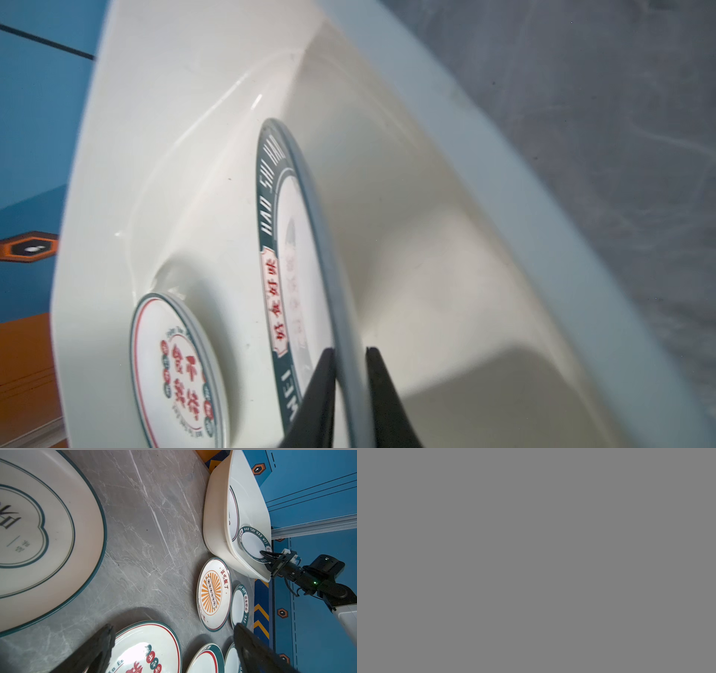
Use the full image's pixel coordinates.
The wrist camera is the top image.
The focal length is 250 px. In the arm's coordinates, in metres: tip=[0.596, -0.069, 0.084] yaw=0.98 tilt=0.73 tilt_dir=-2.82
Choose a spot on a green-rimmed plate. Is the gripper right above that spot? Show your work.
Green-rimmed plate: at (271, 202)
Going straight down, the gripper lands at: (403, 309)
Error right in the image ≈ -0.085 m
Error up in the image ≈ 0.056 m
Image right, in the arm's axes = (cos(yaw), sin(yaw)) = (cos(0.98), sin(0.98)) = (0.557, 0.830)
Image up, in the arm's axes = (-sin(yaw), cos(yaw)) = (-0.830, 0.557)
Move = error right * image right + error up * image up = -0.085 * (0.557, 0.830) + 0.056 * (-0.830, 0.557) = (-0.094, -0.039) m
Goal = tip + move = (0.596, -0.069) + (-0.094, -0.039) = (0.502, -0.108) m
Distance to move = sqrt((-0.094)^2 + (-0.039)^2) = 0.102 m
Lined up (within 0.02 m)? 0.102 >= 0.02, so no
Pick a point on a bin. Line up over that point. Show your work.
Bin: at (174, 116)
Going straight down, the gripper lands at: (403, 309)
Error right in the image ≈ -0.137 m
Error up in the image ≈ 0.109 m
Image right, in the arm's axes = (cos(yaw), sin(yaw)) = (cos(0.98), sin(0.98)) = (0.557, 0.830)
Image up, in the arm's axes = (-sin(yaw), cos(yaw)) = (-0.830, 0.557)
Move = error right * image right + error up * image up = -0.137 * (0.557, 0.830) + 0.109 * (-0.830, 0.557) = (-0.167, -0.053) m
Goal = tip + move = (0.596, -0.069) + (-0.167, -0.053) = (0.429, -0.122) m
Distance to move = sqrt((-0.167)^2 + (-0.053)^2) = 0.175 m
Already lined up (within 0.02 m)? 0.175 >= 0.02, so no
